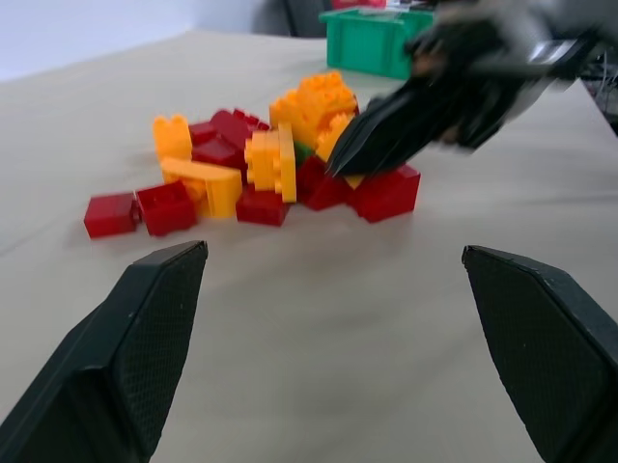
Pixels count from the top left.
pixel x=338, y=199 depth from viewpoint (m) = 0.263
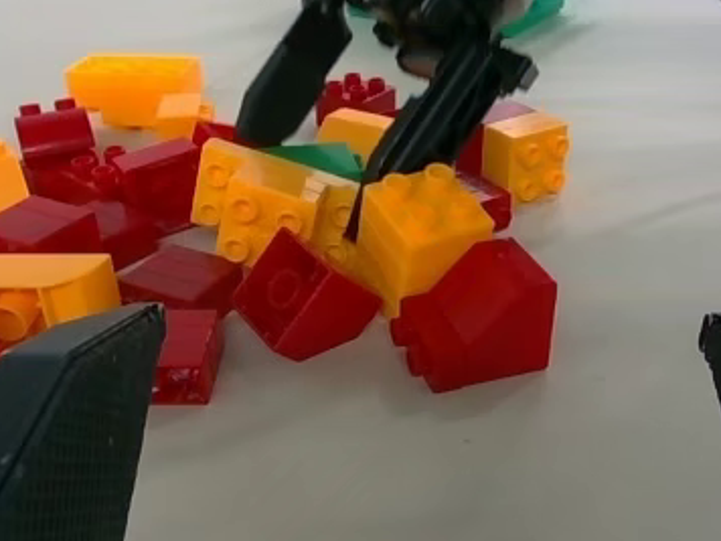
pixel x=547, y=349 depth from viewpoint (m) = 0.253
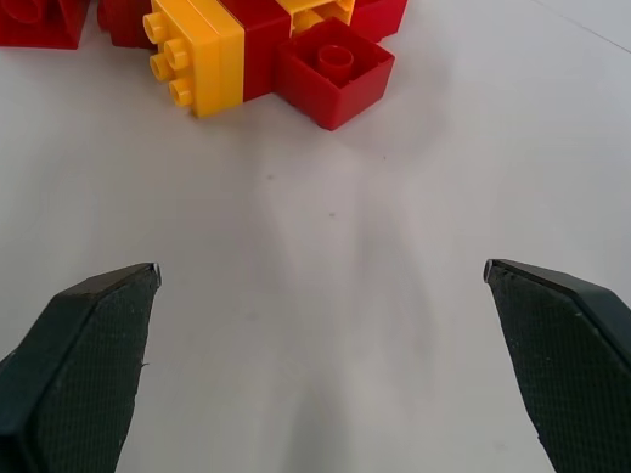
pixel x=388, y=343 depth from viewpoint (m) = 0.151
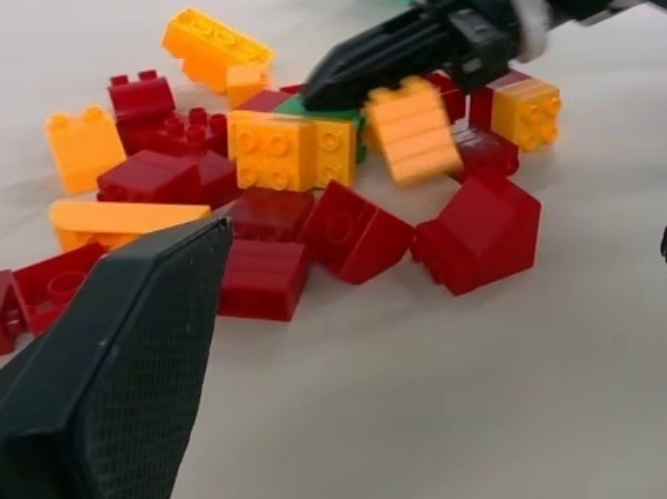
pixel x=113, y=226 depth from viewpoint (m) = 0.245
